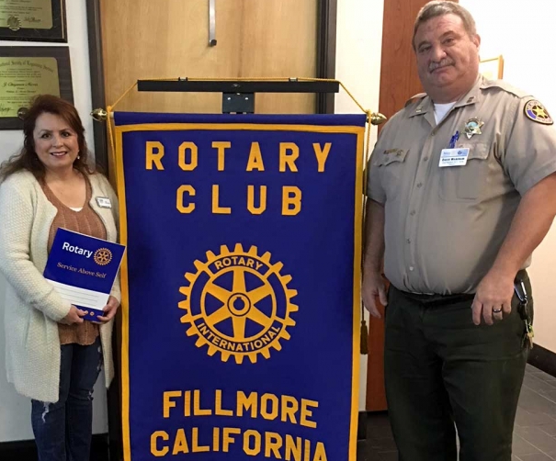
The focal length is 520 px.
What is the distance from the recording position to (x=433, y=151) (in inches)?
58.3

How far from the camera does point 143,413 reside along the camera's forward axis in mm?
1794

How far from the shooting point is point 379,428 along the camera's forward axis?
2470mm

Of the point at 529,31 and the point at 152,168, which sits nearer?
the point at 152,168

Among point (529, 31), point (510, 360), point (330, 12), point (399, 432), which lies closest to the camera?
point (510, 360)

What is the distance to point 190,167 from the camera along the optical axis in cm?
172

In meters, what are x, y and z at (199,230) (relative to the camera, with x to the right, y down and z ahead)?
(-0.26, 0.00, 1.74)

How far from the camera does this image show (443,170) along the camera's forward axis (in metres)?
1.44

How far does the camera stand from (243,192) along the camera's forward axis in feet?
5.65

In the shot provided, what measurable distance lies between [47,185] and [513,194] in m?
1.42

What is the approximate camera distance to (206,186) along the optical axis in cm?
173

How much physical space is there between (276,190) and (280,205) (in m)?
0.05

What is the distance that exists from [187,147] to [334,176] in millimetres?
498

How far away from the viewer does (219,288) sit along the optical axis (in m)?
1.76

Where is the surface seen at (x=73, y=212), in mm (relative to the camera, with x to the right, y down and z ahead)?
(-662, -58, 1688)

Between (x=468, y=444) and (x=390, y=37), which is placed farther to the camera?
(x=390, y=37)

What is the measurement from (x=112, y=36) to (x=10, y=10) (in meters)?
0.36

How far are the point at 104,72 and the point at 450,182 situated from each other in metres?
1.37

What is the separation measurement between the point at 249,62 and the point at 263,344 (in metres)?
1.14

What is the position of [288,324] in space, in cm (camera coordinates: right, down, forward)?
(3, 32, 175)

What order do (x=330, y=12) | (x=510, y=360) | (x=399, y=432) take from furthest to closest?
(x=330, y=12) > (x=399, y=432) > (x=510, y=360)

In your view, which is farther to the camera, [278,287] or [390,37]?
[390,37]

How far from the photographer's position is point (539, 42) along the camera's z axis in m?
3.22
